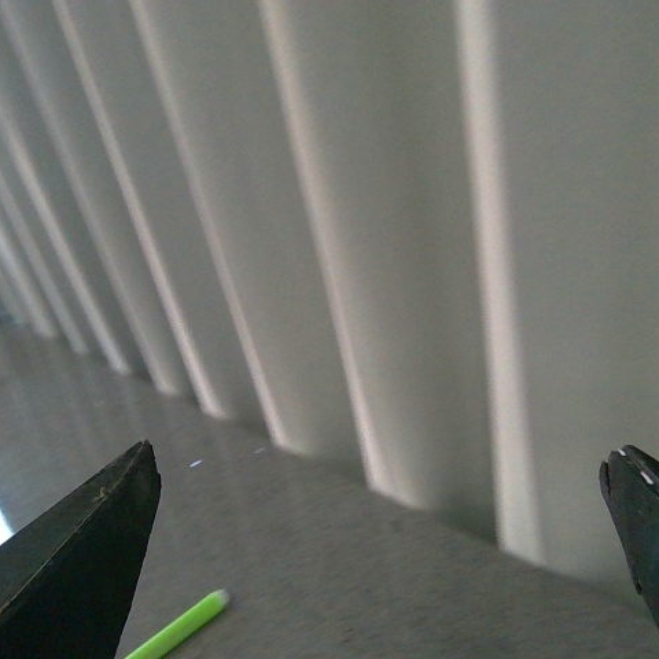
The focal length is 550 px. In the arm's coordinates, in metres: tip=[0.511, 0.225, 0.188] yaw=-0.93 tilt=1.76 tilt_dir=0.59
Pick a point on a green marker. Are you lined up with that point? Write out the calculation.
Green marker: pixel (177, 633)
Spot straight below the gripper: below the image
Offset right in the image ≈ -0.185 m
Offset up in the image ≈ 0.239 m
Image right, in the arm's axes = (cos(yaw), sin(yaw)) = (cos(-0.93), sin(-0.93)) = (0.598, -0.802)
Image up, in the arm's axes = (-sin(yaw), cos(yaw)) = (0.802, 0.598)
Move = offset right × image right + offset up × image up = -0.185 × (0.598, -0.802) + 0.239 × (0.802, 0.598) = (0.081, 0.291) m
Goal = tip + move = (0.511, 0.225) + (0.081, 0.291) = (0.592, 0.516) m
Length of the move = √(0.081² + 0.291²) = 0.302 m
Lined up (within 0.02 m)? 0.302 ≥ 0.02, so no
